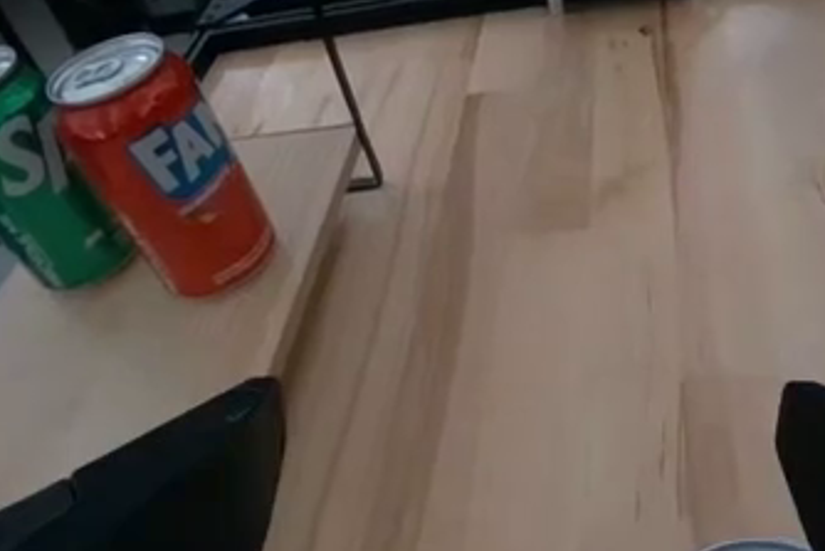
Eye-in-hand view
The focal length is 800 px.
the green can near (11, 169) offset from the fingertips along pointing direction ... 277 mm
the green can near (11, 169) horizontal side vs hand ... left
